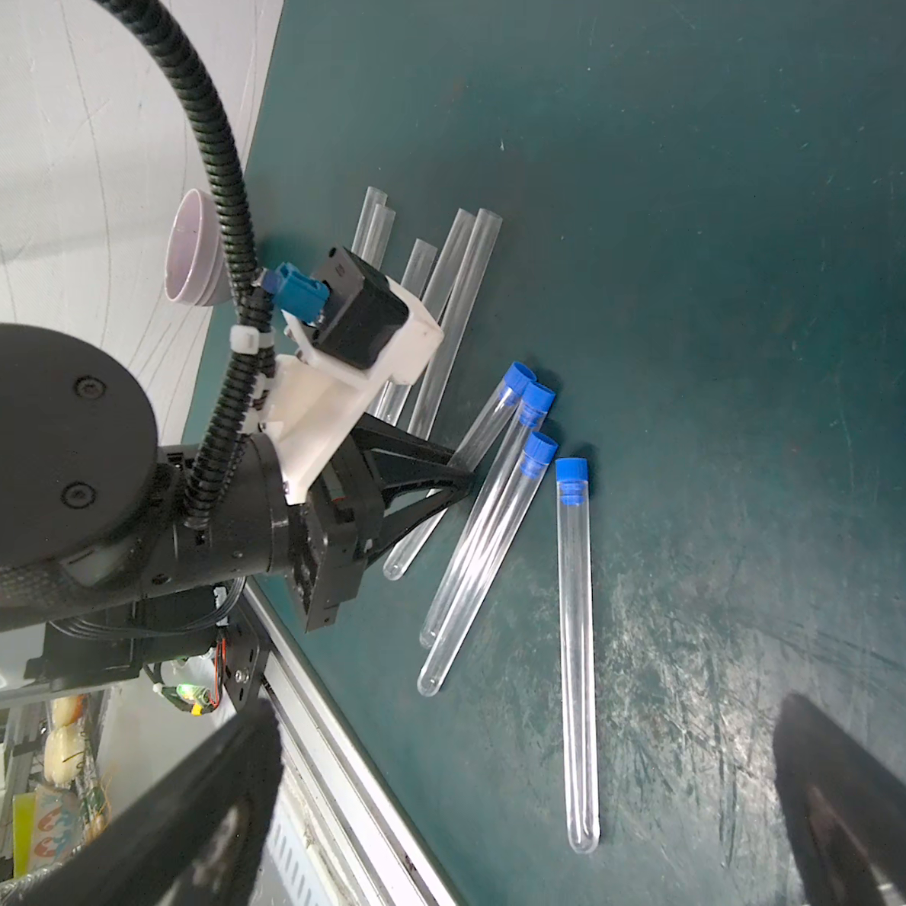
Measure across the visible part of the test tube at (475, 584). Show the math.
Actual size ~ 16.9 cm
Edges: (423, 695), (546, 435)
Size in the image = sqrt((546 - 423)**2 + (695 - 435)**2) = 288 px
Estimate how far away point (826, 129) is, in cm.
20.5
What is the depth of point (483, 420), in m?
0.30
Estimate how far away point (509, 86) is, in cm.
33.5
